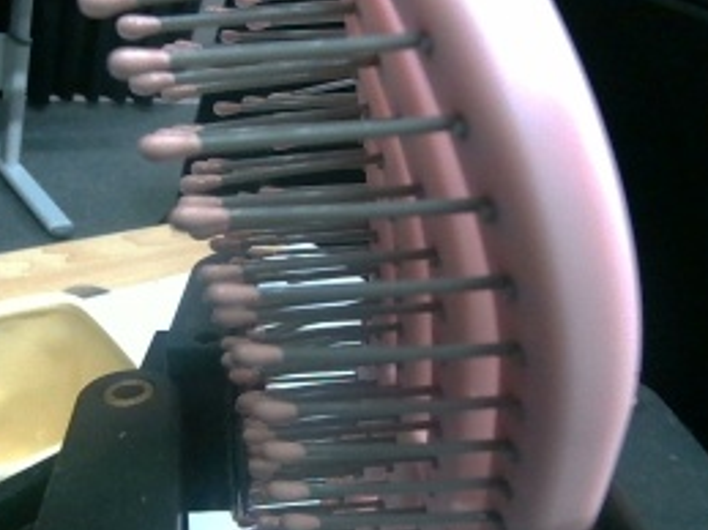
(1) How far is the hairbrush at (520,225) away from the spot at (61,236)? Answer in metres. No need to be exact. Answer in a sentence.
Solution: distance from the hairbrush at (520,225) to the spot at (61,236) is roughly 1.64 meters
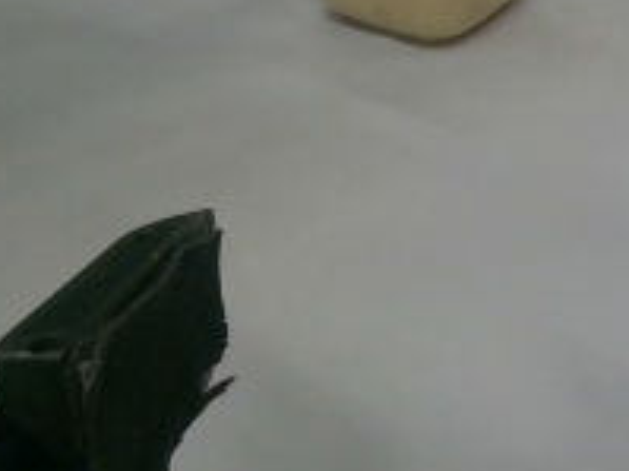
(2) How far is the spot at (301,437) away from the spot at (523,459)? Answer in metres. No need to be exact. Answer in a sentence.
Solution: distance from the spot at (301,437) to the spot at (523,459) is roughly 0.05 meters
